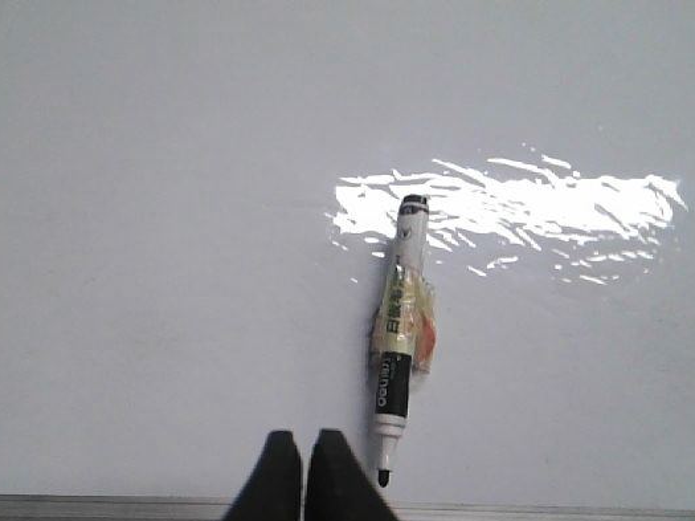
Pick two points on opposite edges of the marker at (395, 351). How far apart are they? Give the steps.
Physical size ≈ 13.6 cm
Edge pixels: (382, 486), (411, 195)
Size in pixels = sqrt((411 - 382)^2 + (486 - 195)^2) = 292 px
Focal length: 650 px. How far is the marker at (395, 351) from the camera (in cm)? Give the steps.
Distance = focal length * physical size / size in pixels = 650 * 13.6 / 292 = 30.3 cm
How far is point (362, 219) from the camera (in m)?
0.34
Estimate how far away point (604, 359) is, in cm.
31.5
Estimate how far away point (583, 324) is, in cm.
32.2
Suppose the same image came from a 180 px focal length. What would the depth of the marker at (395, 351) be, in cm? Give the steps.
Distance = focal length * physical size / size in pixels = 180 * 13.6 / 292 = 8.4 cm
